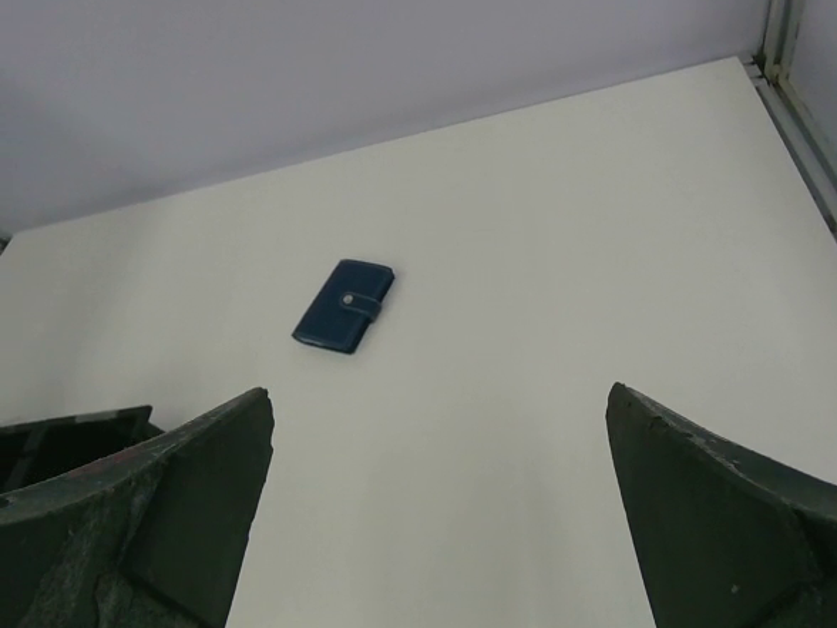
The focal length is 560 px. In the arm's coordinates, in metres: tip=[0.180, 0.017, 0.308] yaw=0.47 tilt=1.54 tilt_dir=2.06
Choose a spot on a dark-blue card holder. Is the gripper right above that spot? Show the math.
Dark-blue card holder: at (336, 321)
Where the gripper would land: (571, 612)
Error right in the picture ~ -0.201 m
Error up in the picture ~ 0.274 m
Picture right, in the arm's axes = (cos(yaw), sin(yaw)) = (cos(0.47), sin(0.47)) = (0.892, 0.453)
Picture up, in the arm's axes = (-sin(yaw), cos(yaw)) = (-0.453, 0.892)
Move = error right * picture right + error up * picture up = -0.201 * (0.892, 0.453) + 0.274 * (-0.453, 0.892) = (-0.303, 0.153) m
New position = tip + move = (0.180, 0.017) + (-0.303, 0.153) = (-0.123, 0.170) m
Distance to move = sqrt((-0.303)**2 + 0.153**2) = 0.339 m
Lined up (within 0.02 m)? 0.339 >= 0.02, so no
